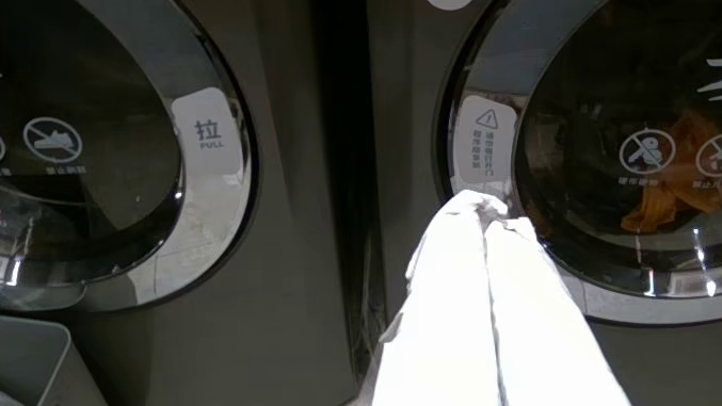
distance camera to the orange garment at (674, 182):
28.2in
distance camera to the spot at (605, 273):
32.0in
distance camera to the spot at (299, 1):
25.0in
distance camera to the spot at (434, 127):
26.9in
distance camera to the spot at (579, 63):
24.6in
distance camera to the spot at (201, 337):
38.0in
